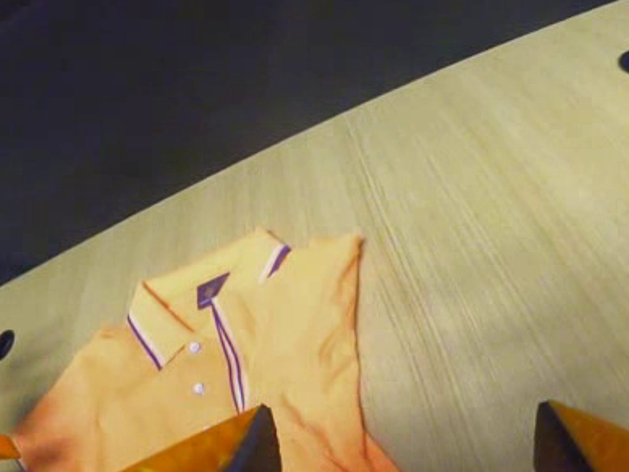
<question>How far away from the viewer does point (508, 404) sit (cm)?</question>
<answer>Around 28.2 cm.</answer>
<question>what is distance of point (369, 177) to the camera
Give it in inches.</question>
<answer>19.0 in from the camera.</answer>
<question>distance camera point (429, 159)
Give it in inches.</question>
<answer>About 18.2 in.</answer>
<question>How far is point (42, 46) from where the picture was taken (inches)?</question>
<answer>It's 16.7 in away.</answer>
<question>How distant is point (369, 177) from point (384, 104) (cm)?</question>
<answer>Just about 13.0 cm.</answer>
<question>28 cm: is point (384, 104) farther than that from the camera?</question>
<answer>yes</answer>
